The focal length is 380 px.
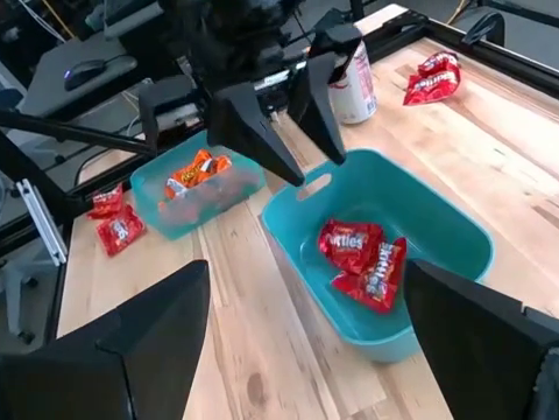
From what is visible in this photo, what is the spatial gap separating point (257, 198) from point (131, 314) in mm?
478

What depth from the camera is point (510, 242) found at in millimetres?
373

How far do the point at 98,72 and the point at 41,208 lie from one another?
51.8 centimetres

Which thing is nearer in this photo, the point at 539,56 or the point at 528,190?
the point at 528,190

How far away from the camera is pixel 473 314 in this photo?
0.245 ft

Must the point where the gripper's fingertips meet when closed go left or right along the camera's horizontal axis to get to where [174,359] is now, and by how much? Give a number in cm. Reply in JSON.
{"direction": "left", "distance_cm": 3.2}

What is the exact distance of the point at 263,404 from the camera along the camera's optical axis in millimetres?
352

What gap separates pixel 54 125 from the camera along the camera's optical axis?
0.585 metres

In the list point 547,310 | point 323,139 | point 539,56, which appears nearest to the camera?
point 323,139

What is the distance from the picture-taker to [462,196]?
0.428m

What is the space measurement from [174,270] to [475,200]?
0.384 meters

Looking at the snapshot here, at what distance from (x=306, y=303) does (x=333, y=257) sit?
0.060 metres

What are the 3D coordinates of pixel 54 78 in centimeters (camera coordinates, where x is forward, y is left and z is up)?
(111.6, 67.5, 39.2)

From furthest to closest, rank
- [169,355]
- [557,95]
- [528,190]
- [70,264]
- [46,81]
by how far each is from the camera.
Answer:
1. [46,81]
2. [70,264]
3. [557,95]
4. [528,190]
5. [169,355]

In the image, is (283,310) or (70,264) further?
(70,264)

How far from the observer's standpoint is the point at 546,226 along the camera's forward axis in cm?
37.1

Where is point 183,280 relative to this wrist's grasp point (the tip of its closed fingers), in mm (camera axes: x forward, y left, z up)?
(-20, 32, 2)

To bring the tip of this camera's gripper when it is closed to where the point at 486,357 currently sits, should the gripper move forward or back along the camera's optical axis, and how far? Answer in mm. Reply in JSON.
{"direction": "back", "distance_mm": 38}

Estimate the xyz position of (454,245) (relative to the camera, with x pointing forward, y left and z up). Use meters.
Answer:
(0.344, -0.159, -0.032)

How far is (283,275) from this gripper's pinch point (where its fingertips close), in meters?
0.338

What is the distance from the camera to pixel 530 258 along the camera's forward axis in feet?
1.167

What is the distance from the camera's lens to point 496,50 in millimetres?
558

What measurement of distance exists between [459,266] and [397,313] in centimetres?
7.2

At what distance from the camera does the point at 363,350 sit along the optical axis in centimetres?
29.3

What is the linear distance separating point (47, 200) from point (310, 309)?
51.6 centimetres

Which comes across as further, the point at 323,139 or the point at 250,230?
the point at 250,230

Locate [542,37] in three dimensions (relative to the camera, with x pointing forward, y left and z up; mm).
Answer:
(1925, -1342, 879)
